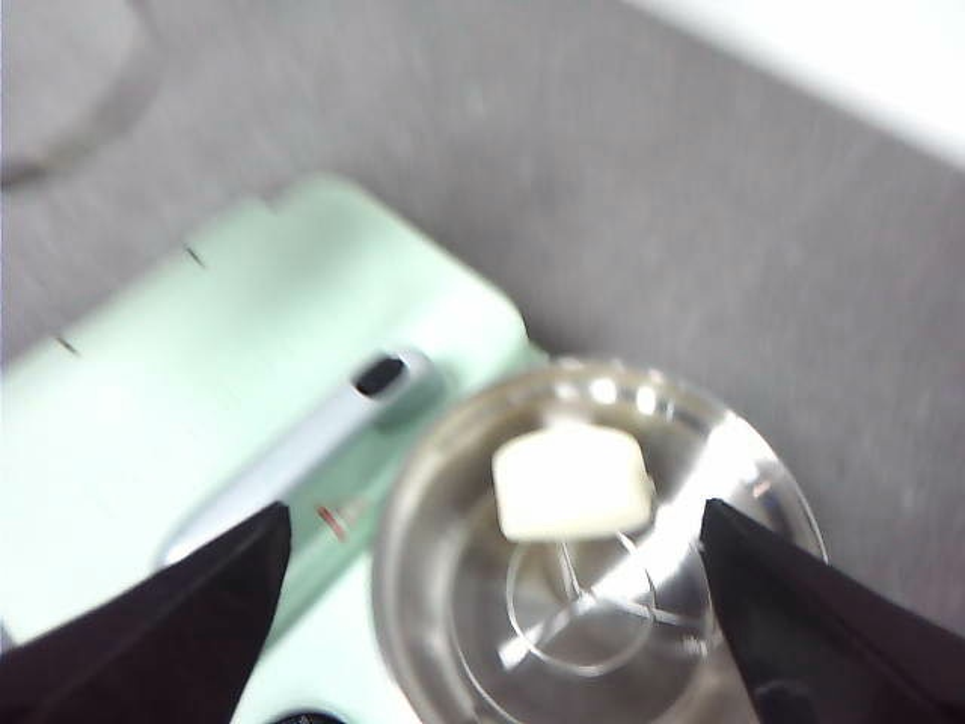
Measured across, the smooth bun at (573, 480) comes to 43 millimeters.
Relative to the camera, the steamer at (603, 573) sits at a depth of 280 millimeters.
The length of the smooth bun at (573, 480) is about 61 millimeters.
